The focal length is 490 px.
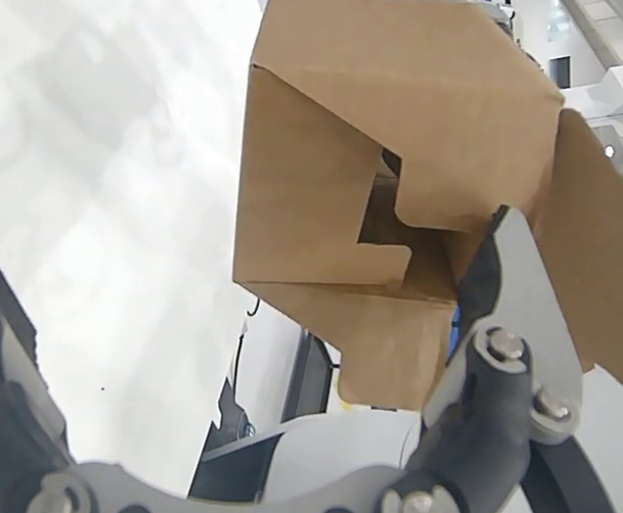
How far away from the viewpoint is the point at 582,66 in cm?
555.7

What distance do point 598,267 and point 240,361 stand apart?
1.824m

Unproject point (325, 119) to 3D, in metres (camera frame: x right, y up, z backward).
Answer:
(0.004, 0.037, -0.130)

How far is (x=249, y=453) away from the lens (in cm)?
79.0

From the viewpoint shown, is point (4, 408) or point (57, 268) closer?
point (4, 408)

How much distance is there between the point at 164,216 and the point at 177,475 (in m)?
0.231

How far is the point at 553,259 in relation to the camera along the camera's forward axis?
148 mm

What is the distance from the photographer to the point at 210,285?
521 millimetres

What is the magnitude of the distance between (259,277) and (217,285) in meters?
0.381

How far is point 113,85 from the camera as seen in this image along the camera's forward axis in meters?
0.361

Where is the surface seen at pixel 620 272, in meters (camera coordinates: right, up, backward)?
(0.075, -0.003, -0.130)

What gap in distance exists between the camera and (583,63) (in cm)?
554.6

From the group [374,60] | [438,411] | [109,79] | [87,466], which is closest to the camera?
[87,466]

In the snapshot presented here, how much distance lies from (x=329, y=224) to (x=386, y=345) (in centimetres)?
5.0

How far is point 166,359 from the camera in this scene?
436 millimetres

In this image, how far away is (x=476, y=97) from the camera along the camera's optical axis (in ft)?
0.410

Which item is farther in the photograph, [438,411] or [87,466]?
[438,411]

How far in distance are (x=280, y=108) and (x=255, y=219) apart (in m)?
0.039

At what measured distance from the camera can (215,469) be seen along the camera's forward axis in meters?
0.813

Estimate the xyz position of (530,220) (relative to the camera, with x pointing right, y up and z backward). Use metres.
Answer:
(0.061, 0.011, -0.146)

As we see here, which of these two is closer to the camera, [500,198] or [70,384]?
[500,198]

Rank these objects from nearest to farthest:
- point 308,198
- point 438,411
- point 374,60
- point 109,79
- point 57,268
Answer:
point 438,411, point 374,60, point 308,198, point 57,268, point 109,79
